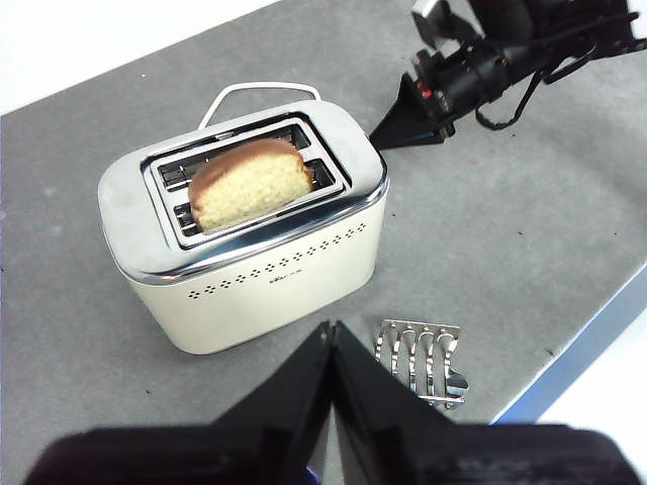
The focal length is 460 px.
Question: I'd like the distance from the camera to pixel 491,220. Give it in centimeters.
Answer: approx. 60.8 centimeters

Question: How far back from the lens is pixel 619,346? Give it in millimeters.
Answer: approx. 515 millimeters

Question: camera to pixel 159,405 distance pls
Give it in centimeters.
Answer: approx. 47.3 centimeters

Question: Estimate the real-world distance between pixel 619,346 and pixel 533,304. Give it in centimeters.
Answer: approx. 9.8 centimeters

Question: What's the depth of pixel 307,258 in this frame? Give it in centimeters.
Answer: approx. 40.9 centimeters

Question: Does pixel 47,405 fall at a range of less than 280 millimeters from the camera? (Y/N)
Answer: N

